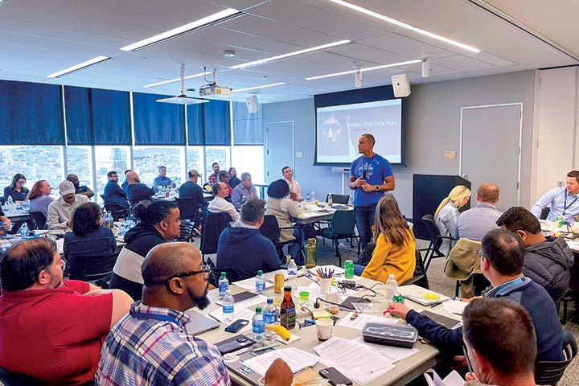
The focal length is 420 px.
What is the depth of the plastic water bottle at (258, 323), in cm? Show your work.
Edges: (257, 306), (259, 340)
Physical span: about 17.5 cm
Span in the image = sqrt((259 - 257)^2 + (340 - 306)^2) = 34 px
Distance from the camera = focal length * physical span / span in the image = 420 * 17.5 / 34 = 216.2 cm
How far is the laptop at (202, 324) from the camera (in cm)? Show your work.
Edges: (186, 324), (219, 324)
Physical span: about 18.2 cm
Span in the image = 219 - 186 = 33 px
Distance from the camera = focal length * physical span / span in the image = 420 * 18.2 / 33 = 231.6 cm
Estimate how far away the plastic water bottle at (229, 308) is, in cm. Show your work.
Edges: (228, 289), (228, 322)
Physical span: about 19.2 cm
Span in the image = 322 - 289 = 33 px
Distance from the camera = focal length * physical span / span in the image = 420 * 19.2 / 33 = 244.4 cm
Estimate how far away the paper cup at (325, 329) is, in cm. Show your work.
Edges: (324, 318), (324, 341)
Physical span: about 11.7 cm
Span in the image = 341 - 318 = 23 px
Distance from the camera = focal length * physical span / span in the image = 420 * 11.7 / 23 = 213.7 cm
